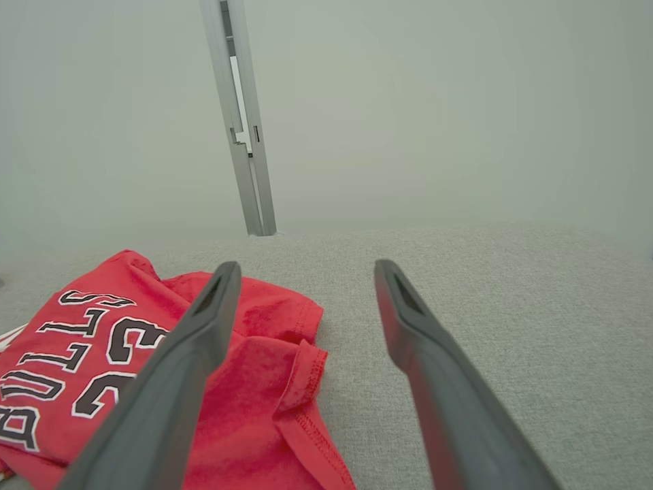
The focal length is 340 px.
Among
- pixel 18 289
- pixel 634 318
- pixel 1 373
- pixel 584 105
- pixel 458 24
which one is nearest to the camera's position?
pixel 1 373

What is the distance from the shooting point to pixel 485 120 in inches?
28.38

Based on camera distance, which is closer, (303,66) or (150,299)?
(150,299)

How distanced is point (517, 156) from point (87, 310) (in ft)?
2.68

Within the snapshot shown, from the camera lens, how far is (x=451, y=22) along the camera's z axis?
644 millimetres

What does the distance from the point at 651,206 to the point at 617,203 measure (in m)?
0.08

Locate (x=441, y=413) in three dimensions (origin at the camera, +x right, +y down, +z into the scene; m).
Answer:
(0.022, 0.032, 0.066)

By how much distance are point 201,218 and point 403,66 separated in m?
0.57

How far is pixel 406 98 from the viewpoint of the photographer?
2.311 ft

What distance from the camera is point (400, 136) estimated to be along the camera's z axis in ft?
2.42

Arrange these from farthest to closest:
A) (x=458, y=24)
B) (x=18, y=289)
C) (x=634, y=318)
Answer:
1. (x=458, y=24)
2. (x=18, y=289)
3. (x=634, y=318)

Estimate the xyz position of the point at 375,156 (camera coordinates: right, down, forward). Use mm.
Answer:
(109, -196, 758)

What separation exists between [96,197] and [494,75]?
37.47 inches

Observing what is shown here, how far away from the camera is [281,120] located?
730 millimetres

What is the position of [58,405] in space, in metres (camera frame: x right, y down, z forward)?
(-0.190, 0.115, 0.219)

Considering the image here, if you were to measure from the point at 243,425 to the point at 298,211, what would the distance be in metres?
0.65

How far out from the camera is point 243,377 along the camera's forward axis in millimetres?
215

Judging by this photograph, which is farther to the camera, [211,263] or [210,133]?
[210,133]

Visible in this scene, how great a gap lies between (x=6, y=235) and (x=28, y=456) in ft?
3.30

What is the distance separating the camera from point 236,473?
18.9cm

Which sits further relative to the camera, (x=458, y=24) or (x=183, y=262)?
(x=458, y=24)

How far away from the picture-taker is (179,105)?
2.344ft

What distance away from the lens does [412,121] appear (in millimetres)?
725
